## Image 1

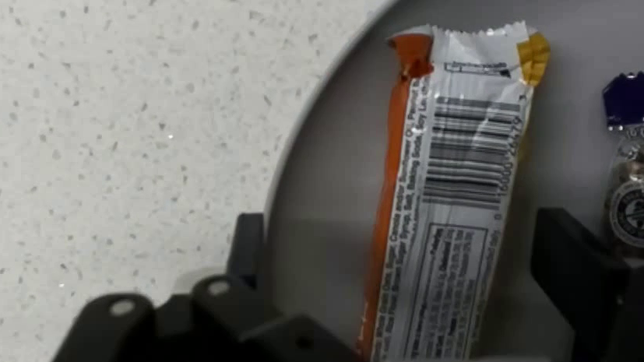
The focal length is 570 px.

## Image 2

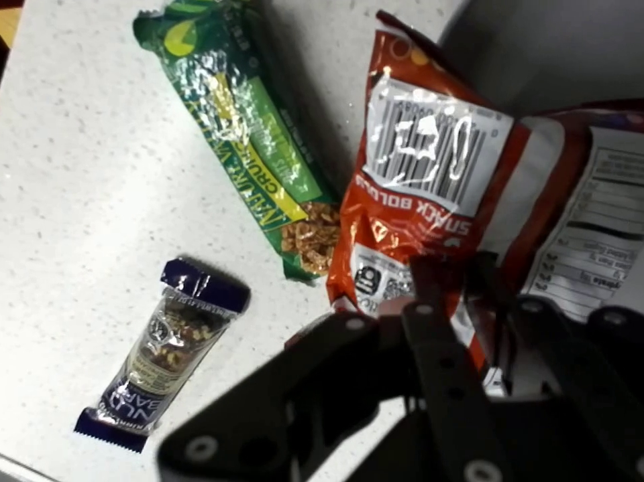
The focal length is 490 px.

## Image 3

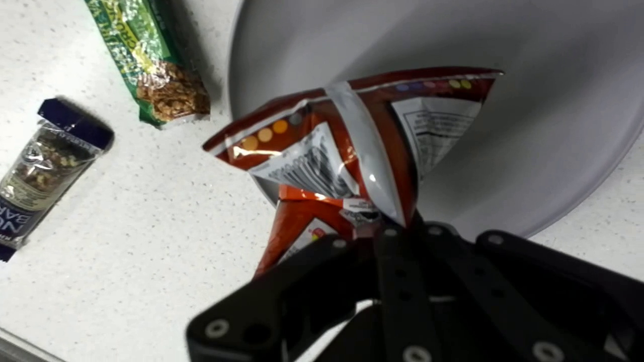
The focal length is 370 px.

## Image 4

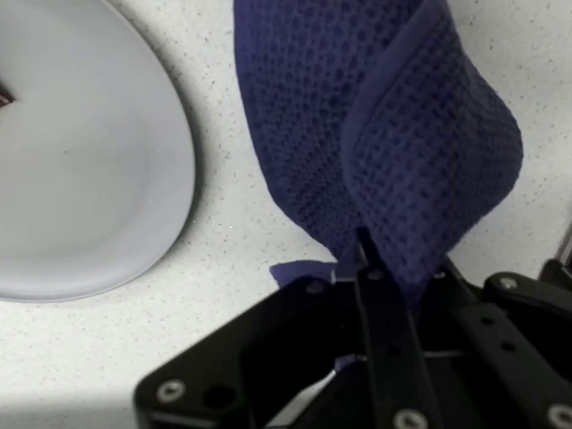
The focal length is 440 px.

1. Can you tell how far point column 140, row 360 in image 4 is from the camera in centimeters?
It's about 43.6 cm away.
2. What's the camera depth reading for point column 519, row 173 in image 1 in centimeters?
Approximately 19.2 cm.
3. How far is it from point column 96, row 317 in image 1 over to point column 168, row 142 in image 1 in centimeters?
~10.3 cm
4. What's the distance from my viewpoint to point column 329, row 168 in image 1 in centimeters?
The depth is 19.2 cm.
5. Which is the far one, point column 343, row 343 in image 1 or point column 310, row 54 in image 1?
Point column 310, row 54 in image 1 is more distant.
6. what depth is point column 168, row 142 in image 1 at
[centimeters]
Looks like 20.0 cm.
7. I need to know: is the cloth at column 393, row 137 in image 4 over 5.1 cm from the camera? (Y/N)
Y
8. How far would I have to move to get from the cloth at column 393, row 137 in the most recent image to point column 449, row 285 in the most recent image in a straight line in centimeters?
Straight line: 4.5 cm.
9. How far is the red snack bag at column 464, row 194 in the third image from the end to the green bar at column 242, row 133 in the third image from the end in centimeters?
About 9.7 cm.
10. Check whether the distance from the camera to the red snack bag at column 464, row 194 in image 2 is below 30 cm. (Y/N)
Y
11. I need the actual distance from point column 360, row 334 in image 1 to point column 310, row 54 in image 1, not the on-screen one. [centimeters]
About 9.9 cm, straight-line.
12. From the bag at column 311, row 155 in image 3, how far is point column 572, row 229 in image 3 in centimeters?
They're about 25.6 cm apart.
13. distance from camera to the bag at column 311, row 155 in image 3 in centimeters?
Somewhere near 14.2 cm.
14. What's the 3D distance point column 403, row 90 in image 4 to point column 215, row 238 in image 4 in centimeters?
Approximately 26.3 cm.
